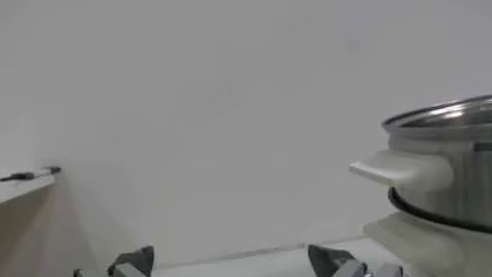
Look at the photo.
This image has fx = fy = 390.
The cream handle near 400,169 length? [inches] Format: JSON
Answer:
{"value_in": 3.1}
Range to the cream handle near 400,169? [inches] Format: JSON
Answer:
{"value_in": 11.2}
